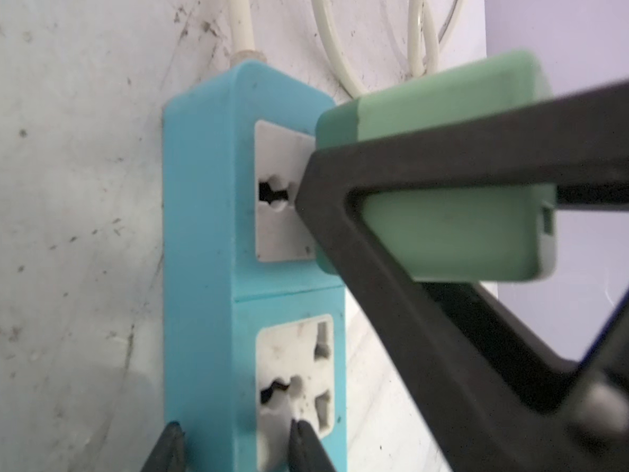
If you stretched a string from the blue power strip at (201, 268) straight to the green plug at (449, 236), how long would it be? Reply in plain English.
The actual distance between the blue power strip at (201, 268) and the green plug at (449, 236) is close to 5.6 centimetres.
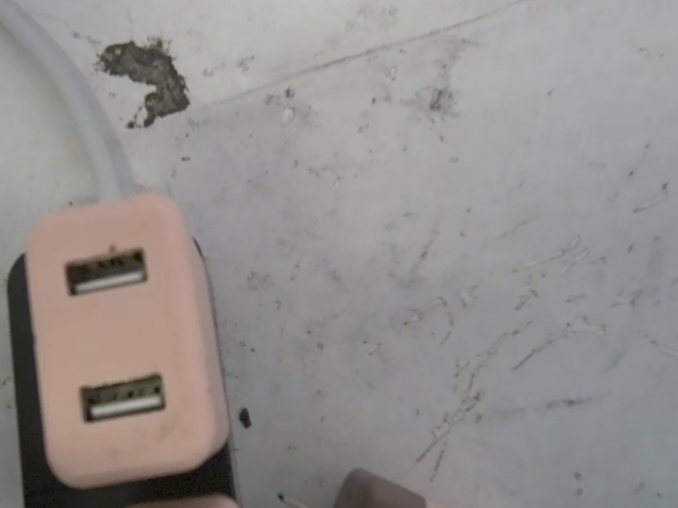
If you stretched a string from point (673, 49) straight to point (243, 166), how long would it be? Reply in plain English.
The actual distance between point (673, 49) and point (243, 166) is close to 12.8 centimetres.
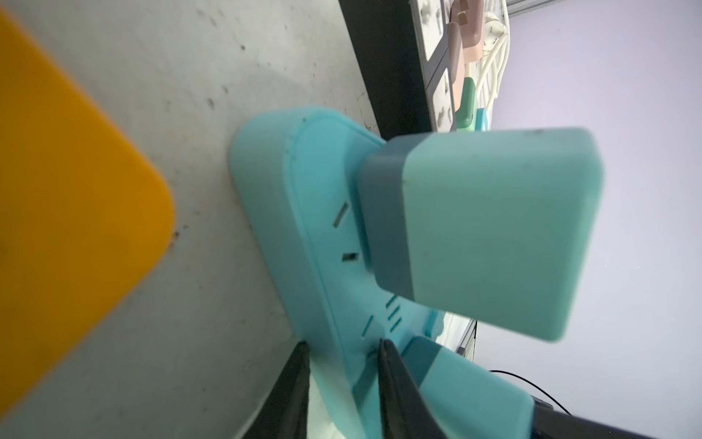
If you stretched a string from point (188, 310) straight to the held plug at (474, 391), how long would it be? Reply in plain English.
The actual distance between point (188, 310) and the held plug at (474, 391) is close to 9.9 centimetres.
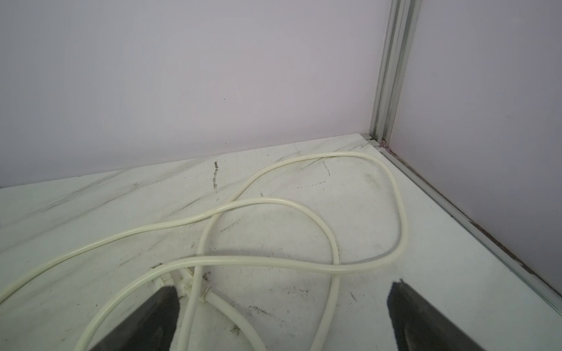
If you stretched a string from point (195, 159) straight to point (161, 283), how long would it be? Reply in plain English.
The actual distance between point (195, 159) and point (161, 283) is close to 21.7 centimetres.
